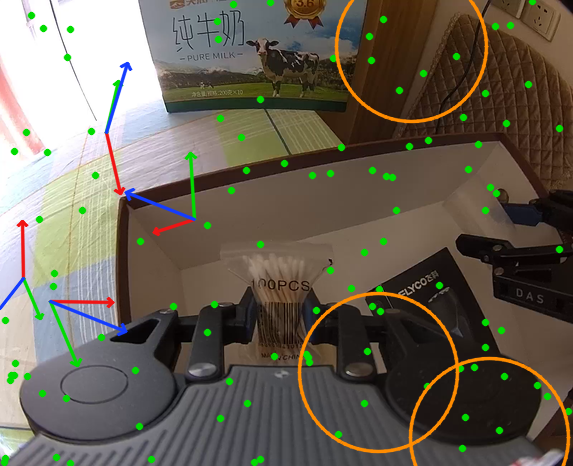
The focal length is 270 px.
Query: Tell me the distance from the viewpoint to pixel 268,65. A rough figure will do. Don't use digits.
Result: Twelve inches.
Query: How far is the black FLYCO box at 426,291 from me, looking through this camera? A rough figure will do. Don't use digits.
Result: Seven inches.
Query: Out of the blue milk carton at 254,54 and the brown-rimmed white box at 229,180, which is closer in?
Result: The brown-rimmed white box.
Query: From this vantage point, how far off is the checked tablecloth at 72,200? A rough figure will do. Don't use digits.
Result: Eleven inches.
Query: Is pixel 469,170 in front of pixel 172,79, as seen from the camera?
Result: Yes.
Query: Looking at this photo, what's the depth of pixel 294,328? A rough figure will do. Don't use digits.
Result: Five inches.
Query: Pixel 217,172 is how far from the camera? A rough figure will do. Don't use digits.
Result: Six inches.
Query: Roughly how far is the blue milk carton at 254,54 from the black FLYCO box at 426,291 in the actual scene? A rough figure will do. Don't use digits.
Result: Thirteen inches.
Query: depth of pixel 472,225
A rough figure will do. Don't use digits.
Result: Eleven inches.
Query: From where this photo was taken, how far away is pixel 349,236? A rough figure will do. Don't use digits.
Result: Ten inches.
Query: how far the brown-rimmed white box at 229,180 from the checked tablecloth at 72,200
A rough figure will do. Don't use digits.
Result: Eleven inches.
